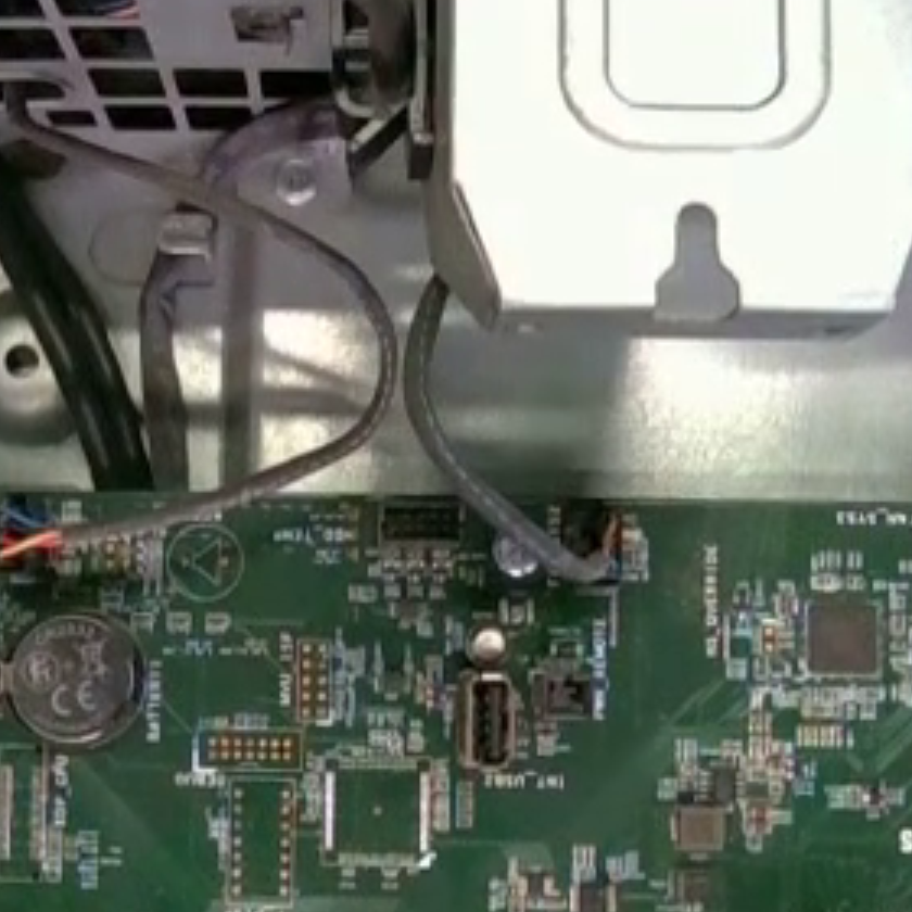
Out of the silver drive cage and the coin battery, which is closer in? -> silver drive cage
Is the width of the coin battery above 0.37 inches? (Y/N) -> Y
What depth would a depth sensor at the camera report for the green motherboard (inches)? Round it. -> 8
